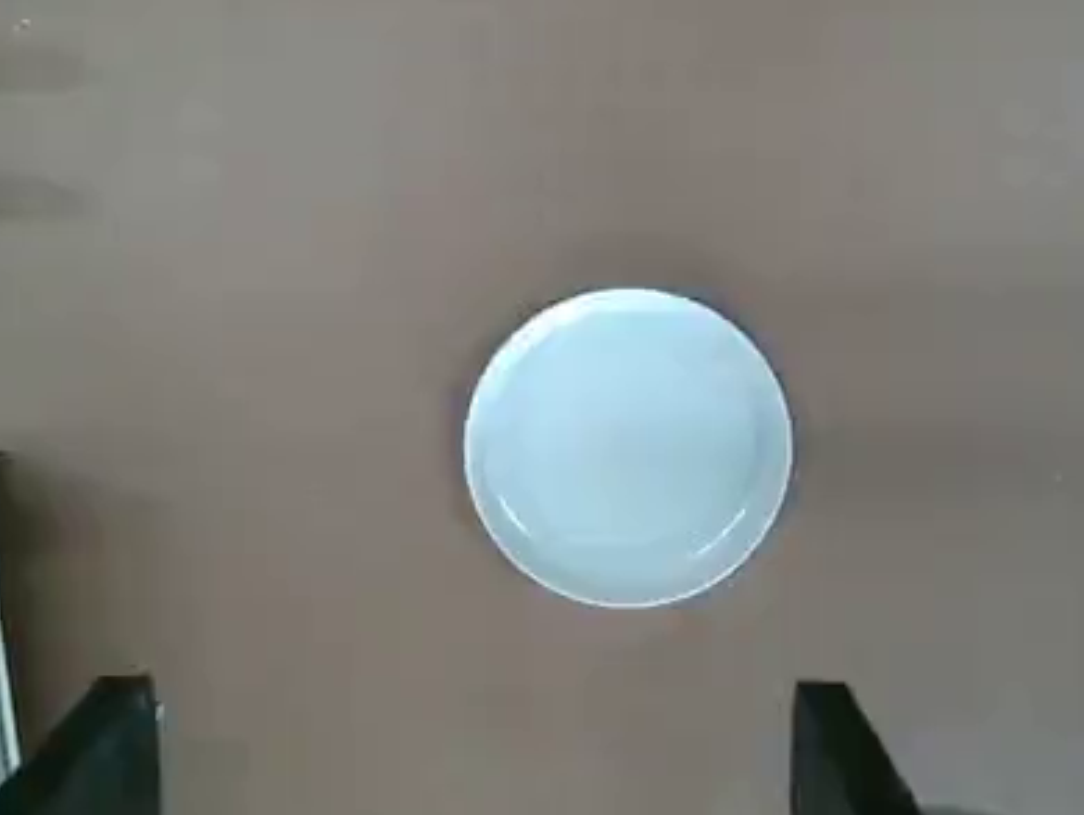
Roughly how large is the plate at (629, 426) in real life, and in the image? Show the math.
Real size ≈ 18.4 cm
Opposite edges: (465, 449), (790, 449)
Size in pixels = 790 − 465 = 325 px
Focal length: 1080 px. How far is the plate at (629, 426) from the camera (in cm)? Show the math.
Distance from the camera = focal length × real size / size in pixels = 1080 × 18.4 / 325 = 61.1 cm
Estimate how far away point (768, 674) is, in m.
0.646
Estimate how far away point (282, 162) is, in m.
0.610
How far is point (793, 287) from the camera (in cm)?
61.3
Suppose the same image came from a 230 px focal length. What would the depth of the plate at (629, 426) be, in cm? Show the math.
Distance from the camera = focal length × real size / size in pixels = 230 × 18.4 / 325 = 13.0 cm
